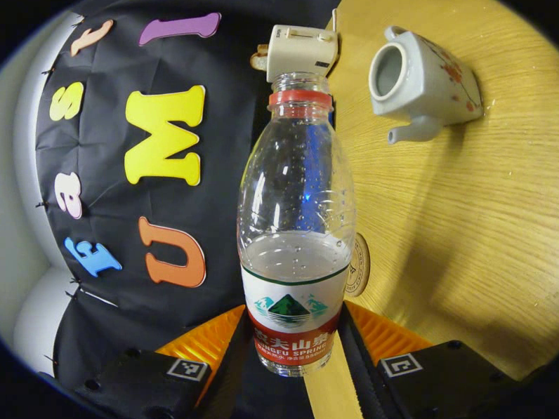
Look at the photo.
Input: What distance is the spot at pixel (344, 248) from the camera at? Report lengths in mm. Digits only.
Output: 93
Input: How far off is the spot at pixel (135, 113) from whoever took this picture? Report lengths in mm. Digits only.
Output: 542
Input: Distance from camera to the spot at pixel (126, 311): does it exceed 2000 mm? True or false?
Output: False
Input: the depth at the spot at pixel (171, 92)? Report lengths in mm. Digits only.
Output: 540
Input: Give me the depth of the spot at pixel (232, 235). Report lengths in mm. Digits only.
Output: 657
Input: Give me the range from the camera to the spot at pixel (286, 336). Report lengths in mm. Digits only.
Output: 98
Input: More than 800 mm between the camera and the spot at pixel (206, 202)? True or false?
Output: False
